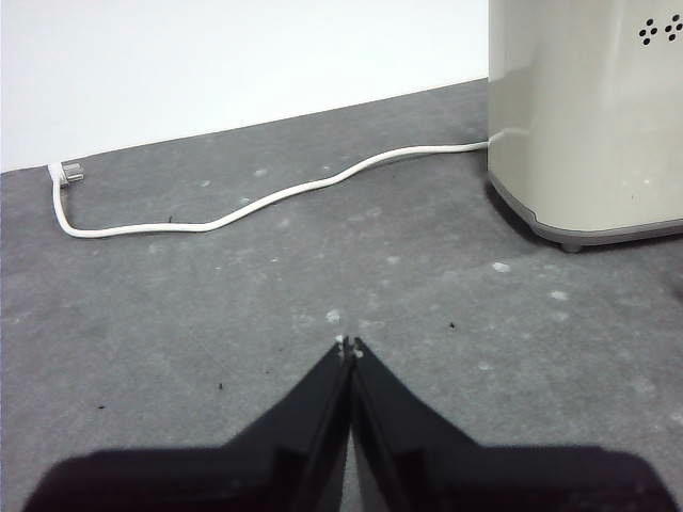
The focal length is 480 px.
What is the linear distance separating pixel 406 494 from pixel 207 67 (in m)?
0.73

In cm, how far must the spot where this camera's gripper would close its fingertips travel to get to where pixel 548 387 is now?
16.5

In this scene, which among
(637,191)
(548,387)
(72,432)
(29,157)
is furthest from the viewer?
(29,157)

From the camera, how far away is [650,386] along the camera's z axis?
0.24 metres

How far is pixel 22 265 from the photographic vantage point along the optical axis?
0.47 meters

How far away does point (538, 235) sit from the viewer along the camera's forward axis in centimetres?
35.0

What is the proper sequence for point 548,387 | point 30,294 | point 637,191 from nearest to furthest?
point 548,387
point 637,191
point 30,294

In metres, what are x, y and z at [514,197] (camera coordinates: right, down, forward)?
(0.126, -0.045, 0.370)

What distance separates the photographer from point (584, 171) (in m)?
0.30

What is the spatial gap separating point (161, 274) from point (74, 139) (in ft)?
1.44

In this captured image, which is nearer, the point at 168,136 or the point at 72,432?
the point at 72,432

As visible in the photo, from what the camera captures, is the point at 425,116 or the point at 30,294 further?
the point at 425,116

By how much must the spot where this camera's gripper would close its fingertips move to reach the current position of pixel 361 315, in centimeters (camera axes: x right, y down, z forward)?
(0.8, 1.3, 19.3)

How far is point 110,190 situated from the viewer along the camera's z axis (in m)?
0.60

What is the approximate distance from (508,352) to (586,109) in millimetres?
149

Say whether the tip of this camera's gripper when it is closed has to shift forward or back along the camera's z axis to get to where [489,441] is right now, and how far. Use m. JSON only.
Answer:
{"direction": "forward", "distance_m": 0.101}

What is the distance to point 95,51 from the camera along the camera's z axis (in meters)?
0.67

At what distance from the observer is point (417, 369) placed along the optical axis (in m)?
0.28

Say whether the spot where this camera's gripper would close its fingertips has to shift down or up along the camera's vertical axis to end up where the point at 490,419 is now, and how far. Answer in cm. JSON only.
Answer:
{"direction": "down", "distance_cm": 5.5}

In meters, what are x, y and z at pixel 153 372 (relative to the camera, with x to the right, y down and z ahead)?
(-0.125, 0.074, 0.311)

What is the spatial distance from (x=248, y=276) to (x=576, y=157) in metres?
0.25

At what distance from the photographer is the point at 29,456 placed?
10.68 inches

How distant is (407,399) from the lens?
95 millimetres

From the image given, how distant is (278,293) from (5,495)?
19.4cm

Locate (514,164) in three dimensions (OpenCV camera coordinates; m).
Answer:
(0.122, -0.068, 0.359)

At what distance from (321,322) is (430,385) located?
0.09 meters
